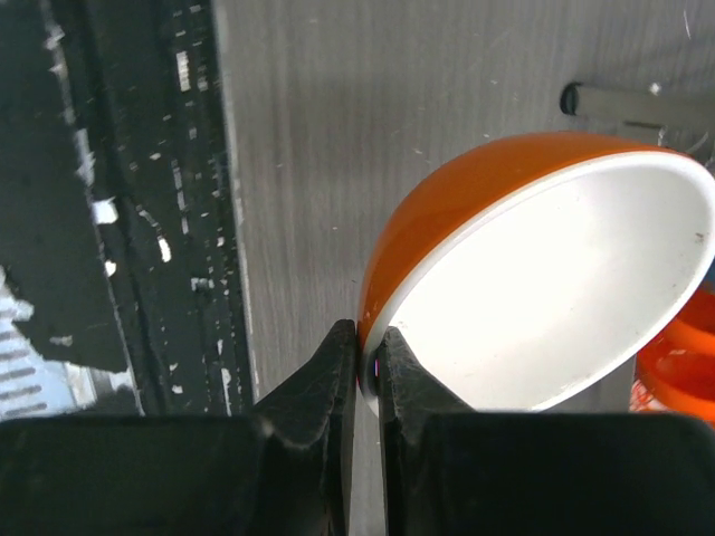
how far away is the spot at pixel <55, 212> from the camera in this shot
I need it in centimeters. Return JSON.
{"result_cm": 22.7}
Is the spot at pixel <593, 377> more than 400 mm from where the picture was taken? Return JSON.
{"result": false}
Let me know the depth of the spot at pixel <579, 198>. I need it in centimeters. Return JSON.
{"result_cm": 15.5}
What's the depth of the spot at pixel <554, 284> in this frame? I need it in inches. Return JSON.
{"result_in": 7.1}
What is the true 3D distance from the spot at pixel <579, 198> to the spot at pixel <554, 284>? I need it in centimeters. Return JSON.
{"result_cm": 3.9}
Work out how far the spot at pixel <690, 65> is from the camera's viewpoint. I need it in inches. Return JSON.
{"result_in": 15.7}
